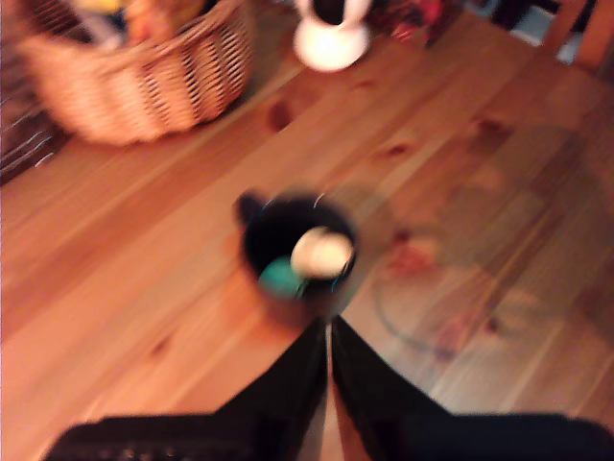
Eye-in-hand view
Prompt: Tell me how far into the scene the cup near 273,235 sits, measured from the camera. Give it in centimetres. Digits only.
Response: 34

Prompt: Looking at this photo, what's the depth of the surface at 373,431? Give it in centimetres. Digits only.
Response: 7

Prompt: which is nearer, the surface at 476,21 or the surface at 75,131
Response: surface at 75,131

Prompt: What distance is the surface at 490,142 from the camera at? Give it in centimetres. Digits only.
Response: 47

